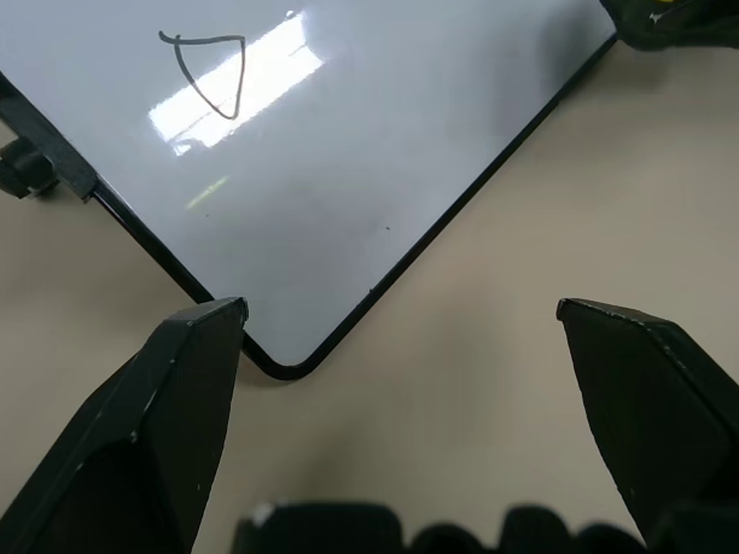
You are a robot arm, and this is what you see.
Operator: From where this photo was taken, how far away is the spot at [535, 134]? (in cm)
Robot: 22 centimeters
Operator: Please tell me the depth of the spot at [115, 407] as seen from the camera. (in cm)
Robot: 6 centimeters
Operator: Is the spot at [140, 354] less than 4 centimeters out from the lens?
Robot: no
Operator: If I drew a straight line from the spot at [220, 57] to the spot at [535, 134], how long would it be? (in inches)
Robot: 6 inches
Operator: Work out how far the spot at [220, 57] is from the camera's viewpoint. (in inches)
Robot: 6 inches
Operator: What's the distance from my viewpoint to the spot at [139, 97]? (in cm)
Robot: 14 centimeters
